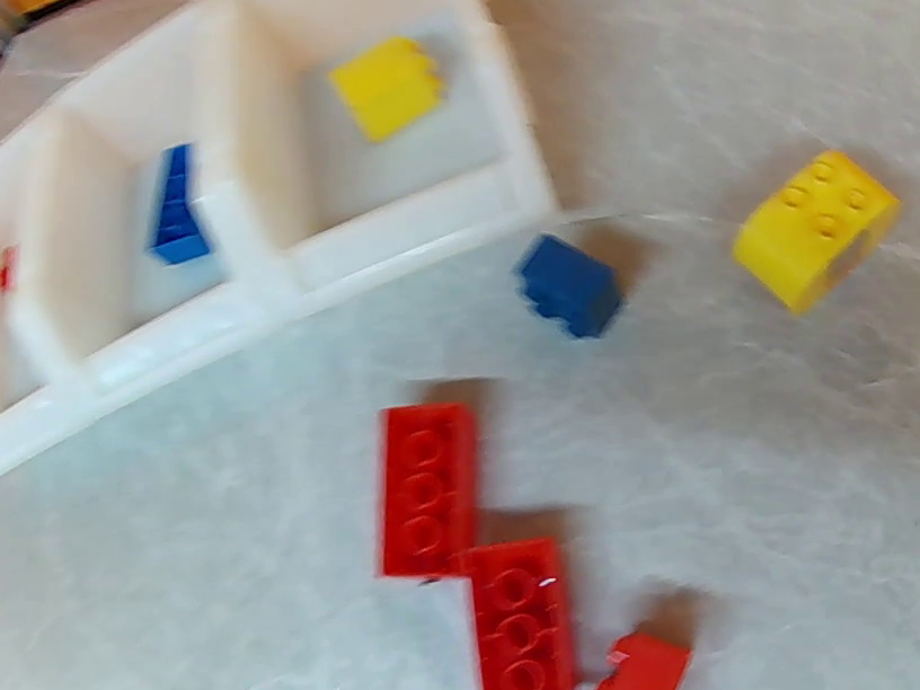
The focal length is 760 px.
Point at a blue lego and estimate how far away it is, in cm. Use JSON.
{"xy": [571, 285], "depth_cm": 27.6}
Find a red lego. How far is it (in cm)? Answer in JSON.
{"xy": [520, 599], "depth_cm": 25.9}
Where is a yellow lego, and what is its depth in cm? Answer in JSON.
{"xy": [811, 233], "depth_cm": 25.8}
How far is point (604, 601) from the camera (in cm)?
27.1
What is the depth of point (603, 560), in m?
0.276
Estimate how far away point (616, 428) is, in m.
0.290
